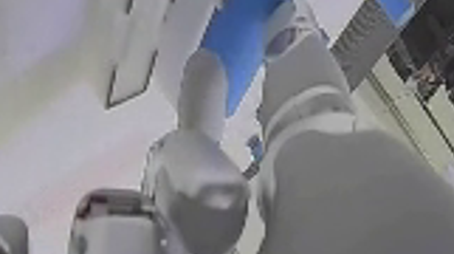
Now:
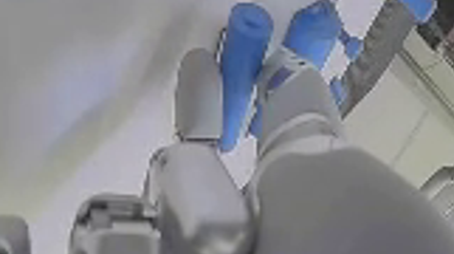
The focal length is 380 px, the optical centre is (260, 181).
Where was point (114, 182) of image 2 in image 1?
[19, 132]
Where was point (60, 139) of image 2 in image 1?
out of view
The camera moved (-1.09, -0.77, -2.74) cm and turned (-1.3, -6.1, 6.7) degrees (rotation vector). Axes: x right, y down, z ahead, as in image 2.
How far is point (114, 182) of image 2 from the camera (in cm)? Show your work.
In image 1: (19, 132)
Lens distortion: too large to triangulate
Depth ≈ 15.2 cm
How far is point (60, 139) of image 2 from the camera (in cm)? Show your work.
In image 1: out of view, so can't triangulate
Depth ≈ 10.9 cm
